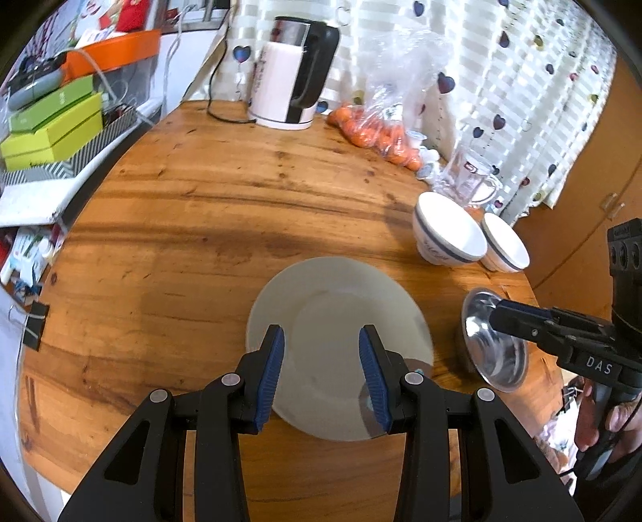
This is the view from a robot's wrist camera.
How far back from the lens is pixel (143, 306)? -> About 17.3 cm.
Out of pixel (464, 311) and pixel (127, 168), which is closer in? -> Pixel (464, 311).
Estimate depth: pixel (444, 380). -> About 20.8 cm.
Is it pixel (333, 74) or pixel (247, 198) that's closer to the camera? -> Pixel (247, 198).
